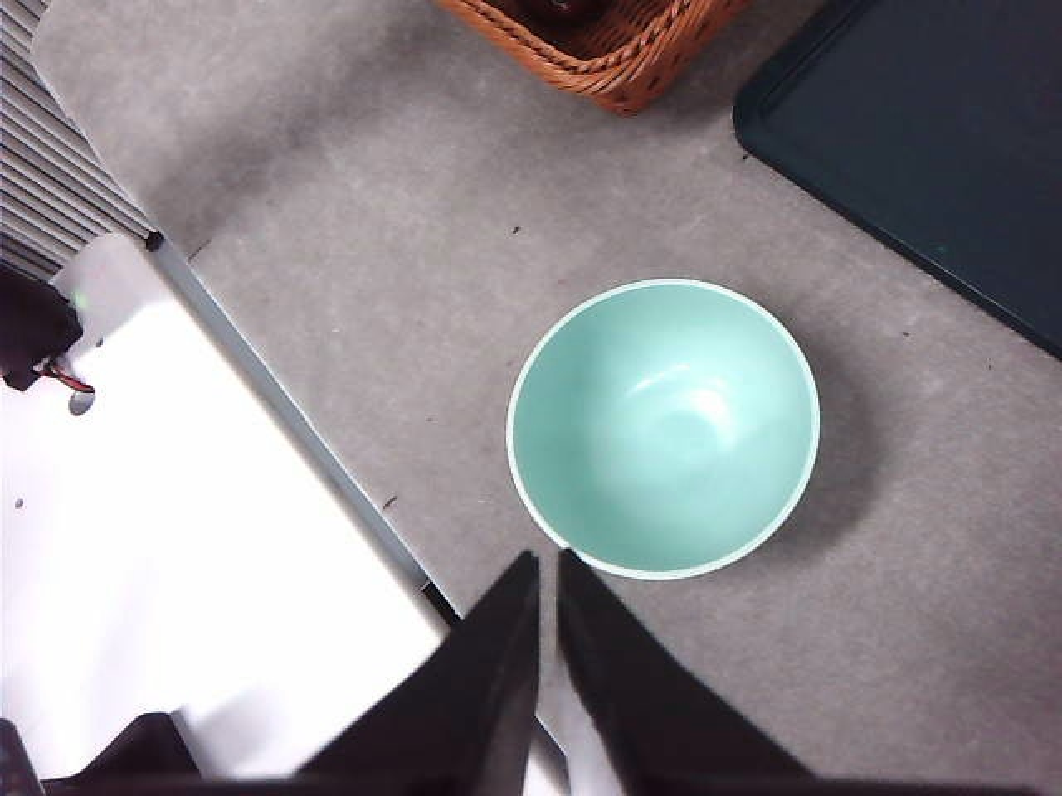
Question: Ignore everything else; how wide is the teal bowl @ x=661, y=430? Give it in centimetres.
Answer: The real-world width of the teal bowl @ x=661, y=430 is close to 11.7 centimetres.

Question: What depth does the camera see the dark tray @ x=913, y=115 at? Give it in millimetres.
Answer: The camera is separated from the dark tray @ x=913, y=115 by 350 millimetres.

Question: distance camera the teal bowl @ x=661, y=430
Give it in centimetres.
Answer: The z-distance from the camera to the teal bowl @ x=661, y=430 is 33.8 centimetres.

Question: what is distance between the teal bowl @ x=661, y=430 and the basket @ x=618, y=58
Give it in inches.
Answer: The estimated distance from the basket @ x=618, y=58 to the teal bowl @ x=661, y=430 is 6.6 inches.

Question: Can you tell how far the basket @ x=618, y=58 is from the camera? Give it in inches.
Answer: The depth of the basket @ x=618, y=58 is 13.2 inches.

